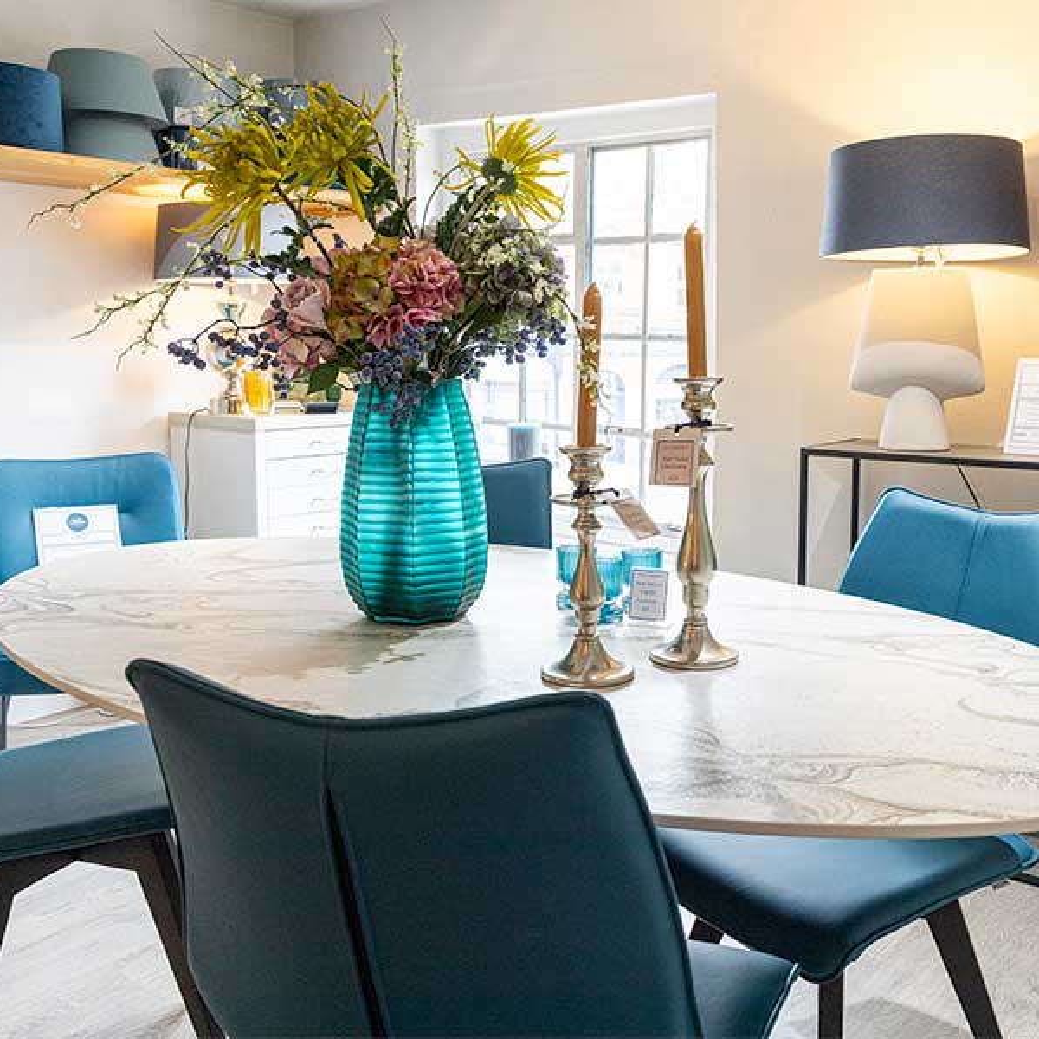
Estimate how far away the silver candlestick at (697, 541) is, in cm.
153.7
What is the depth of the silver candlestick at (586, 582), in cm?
145.9
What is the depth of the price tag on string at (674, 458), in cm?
144.4
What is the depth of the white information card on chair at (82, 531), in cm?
313.3
